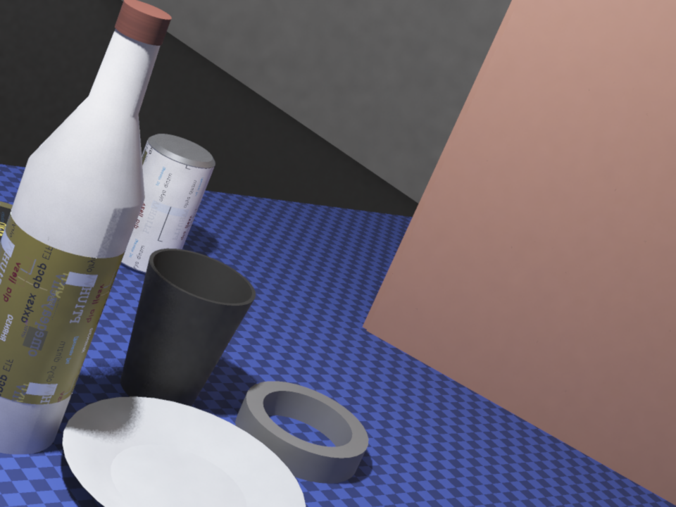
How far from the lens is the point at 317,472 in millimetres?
910

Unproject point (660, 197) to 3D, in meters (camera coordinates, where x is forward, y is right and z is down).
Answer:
(1.097, 0.293, -0.051)

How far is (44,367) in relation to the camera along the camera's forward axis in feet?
2.523

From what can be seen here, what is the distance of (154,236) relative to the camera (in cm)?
111.5

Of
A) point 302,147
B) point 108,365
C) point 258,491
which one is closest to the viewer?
point 258,491

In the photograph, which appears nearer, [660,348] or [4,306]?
[4,306]

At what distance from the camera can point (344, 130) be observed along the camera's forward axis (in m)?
5.028

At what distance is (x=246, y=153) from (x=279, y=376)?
135.28 inches

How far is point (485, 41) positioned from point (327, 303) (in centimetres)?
347.6

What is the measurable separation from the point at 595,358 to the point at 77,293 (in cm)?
57.0

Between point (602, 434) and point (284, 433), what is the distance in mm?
383

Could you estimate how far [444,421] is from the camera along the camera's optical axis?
3.624ft

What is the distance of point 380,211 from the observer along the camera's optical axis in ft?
14.636

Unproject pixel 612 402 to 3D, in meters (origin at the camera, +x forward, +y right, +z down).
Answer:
(1.146, 0.262, 0.142)

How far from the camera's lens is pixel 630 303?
112.3 cm

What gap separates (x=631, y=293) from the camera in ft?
3.678

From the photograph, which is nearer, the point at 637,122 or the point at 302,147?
the point at 637,122

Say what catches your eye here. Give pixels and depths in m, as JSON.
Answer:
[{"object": "cup", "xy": [182, 324], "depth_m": 0.881}]
